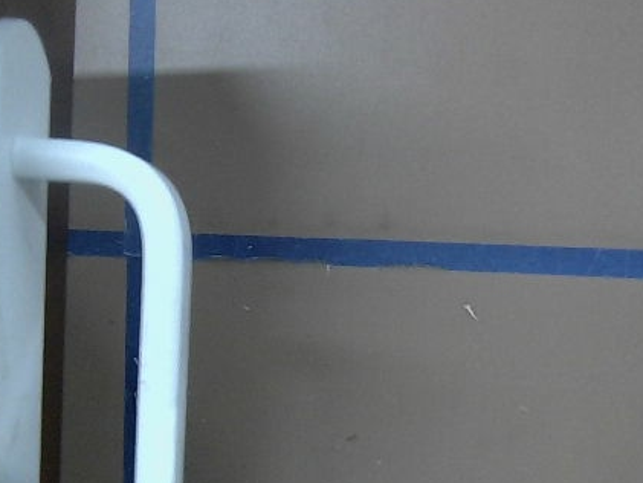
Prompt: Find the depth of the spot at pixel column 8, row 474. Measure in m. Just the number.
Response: 0.119

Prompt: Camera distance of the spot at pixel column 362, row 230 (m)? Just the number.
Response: 0.256

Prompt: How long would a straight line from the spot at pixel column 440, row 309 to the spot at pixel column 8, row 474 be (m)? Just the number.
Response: 0.166

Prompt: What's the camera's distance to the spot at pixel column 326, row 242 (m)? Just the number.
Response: 0.257

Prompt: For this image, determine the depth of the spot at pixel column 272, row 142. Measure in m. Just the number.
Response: 0.259

